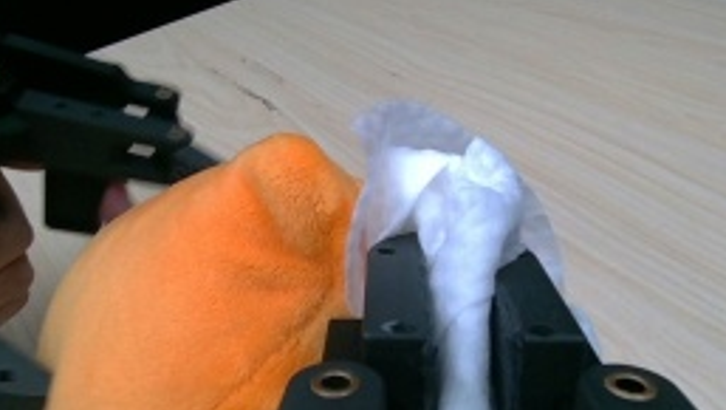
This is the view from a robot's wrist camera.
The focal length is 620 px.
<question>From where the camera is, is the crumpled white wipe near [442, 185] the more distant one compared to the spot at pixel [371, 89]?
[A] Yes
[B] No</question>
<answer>[B]</answer>
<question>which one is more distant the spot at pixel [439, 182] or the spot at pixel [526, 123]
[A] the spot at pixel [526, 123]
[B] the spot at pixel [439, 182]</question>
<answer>[A]</answer>
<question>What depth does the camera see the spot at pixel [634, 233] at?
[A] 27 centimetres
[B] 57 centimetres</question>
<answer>[A]</answer>
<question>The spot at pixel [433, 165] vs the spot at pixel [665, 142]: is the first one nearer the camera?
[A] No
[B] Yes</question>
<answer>[B]</answer>
